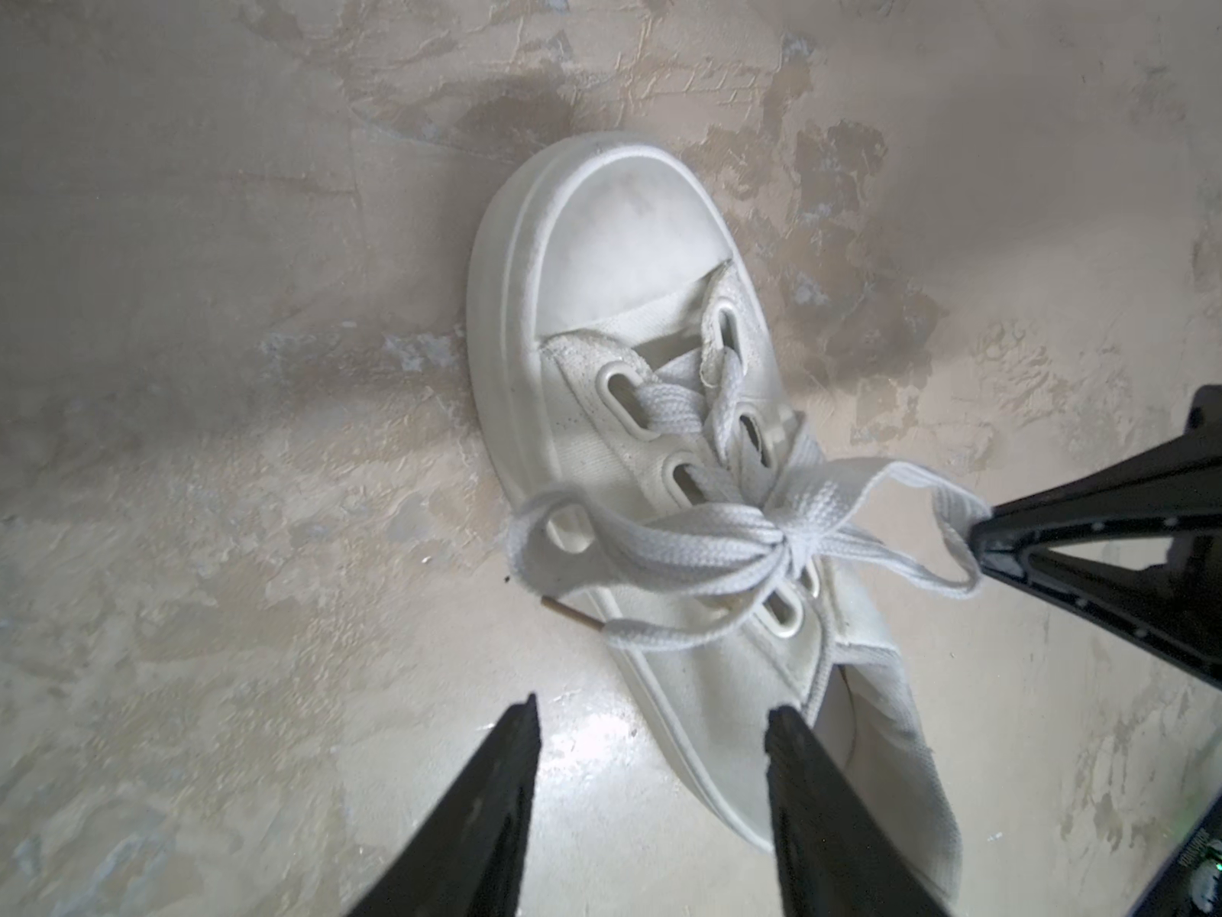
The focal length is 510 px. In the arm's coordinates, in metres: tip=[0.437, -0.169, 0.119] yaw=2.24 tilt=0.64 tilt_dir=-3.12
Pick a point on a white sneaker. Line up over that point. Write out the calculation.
White sneaker: pixel (683, 526)
Where the gripper would land: (532, 603)
Offset right in the picture ≈ 0.017 m
Offset up in the picture ≈ 0.033 m
Picture right, in the arm's axes = (cos(yaw), sin(yaw)) = (cos(2.24), sin(2.24)) = (-0.620, 0.784)
Picture up, in the arm's axes = (-sin(yaw), cos(yaw)) = (-0.784, -0.620)
Move = offset right × picture right + offset up × picture up = 0.017 × (-0.620, 0.784) + 0.033 × (-0.784, -0.620) = (-0.036, -0.007) m
New position = tip + move = (0.437, -0.169) + (-0.036, -0.007) = (0.401, -0.176) m
Length of the move = √((-0.036)² + (-0.007)²) = 0.037 m
Already lined up (within 0.02 m)? 0.037 ≥ 0.02, so no
